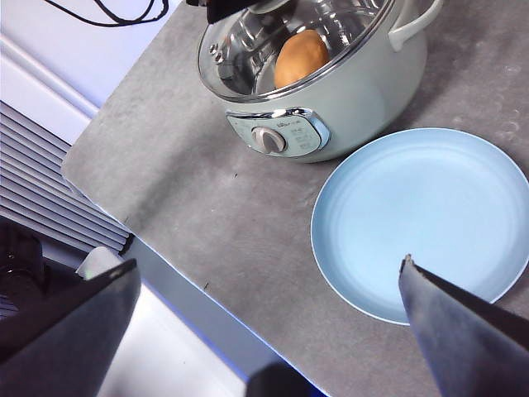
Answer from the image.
Q1. Is the steamer seen at column 347, row 99 positioned less than 58cm from the arm's fingertips? Yes or no?
A1. yes

Q2. For the orange-brown potato seen at column 299, row 56, what's the left/right correction for the gripper?
A2. right 3.2cm

Q3. What forward advance puts the fingertips level with the orange-brown potato seen at column 299, row 56?
A3. 32.5cm

